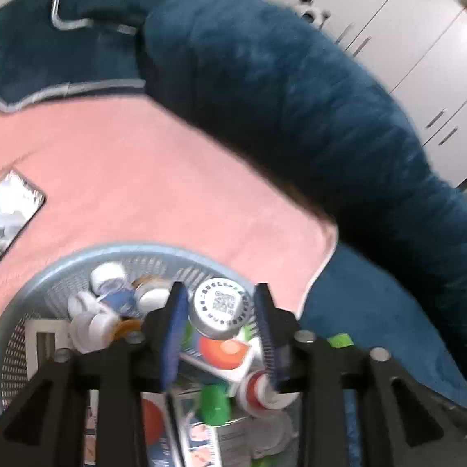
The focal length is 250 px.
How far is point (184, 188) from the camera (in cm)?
37.2
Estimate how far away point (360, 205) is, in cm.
44.5
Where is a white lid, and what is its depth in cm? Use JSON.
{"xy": [221, 309], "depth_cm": 11.7}
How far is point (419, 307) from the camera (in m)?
0.560
